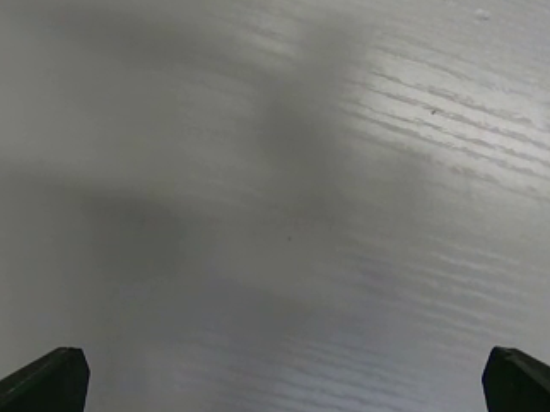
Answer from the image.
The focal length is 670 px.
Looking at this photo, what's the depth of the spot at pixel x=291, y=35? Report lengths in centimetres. Estimated at 19.3 cm.
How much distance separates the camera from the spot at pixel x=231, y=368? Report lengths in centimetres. That's 21.0 cm.
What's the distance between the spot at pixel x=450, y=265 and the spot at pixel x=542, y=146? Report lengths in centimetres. ~4.4 cm
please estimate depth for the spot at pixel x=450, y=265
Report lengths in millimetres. The spot at pixel x=450, y=265 sits about 201 mm away.
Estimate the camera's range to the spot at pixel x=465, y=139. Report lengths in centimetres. It's about 19.5 cm away.
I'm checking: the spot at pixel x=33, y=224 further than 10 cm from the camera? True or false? true
